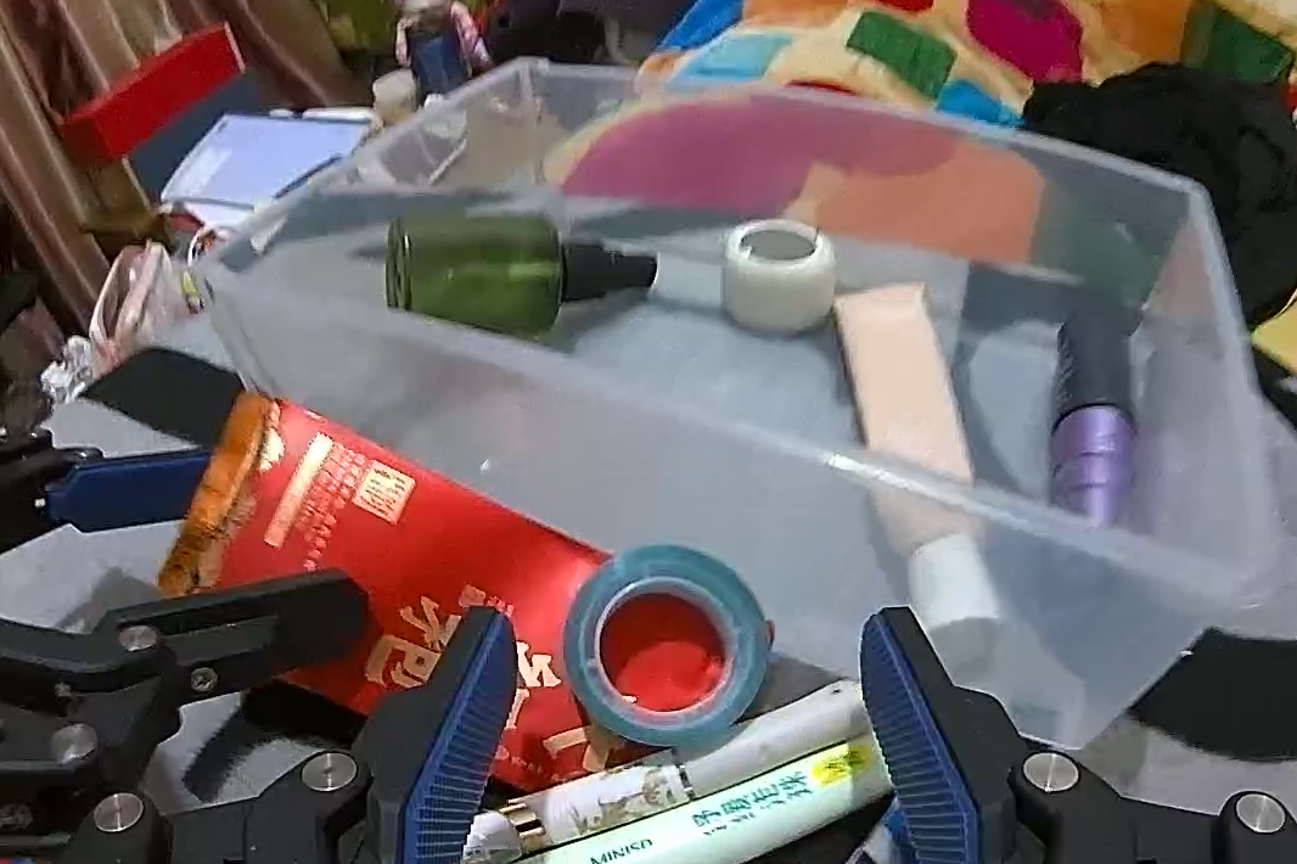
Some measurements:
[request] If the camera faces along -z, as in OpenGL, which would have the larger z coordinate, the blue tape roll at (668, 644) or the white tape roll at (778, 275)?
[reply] the blue tape roll
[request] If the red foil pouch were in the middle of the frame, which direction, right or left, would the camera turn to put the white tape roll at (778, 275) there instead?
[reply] right
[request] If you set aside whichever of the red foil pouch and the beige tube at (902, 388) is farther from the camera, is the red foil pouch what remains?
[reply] yes
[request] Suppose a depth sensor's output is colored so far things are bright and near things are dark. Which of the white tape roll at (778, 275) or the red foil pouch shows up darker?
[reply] the red foil pouch
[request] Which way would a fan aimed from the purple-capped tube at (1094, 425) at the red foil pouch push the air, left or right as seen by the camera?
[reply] left
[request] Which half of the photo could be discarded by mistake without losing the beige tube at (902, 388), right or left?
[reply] left
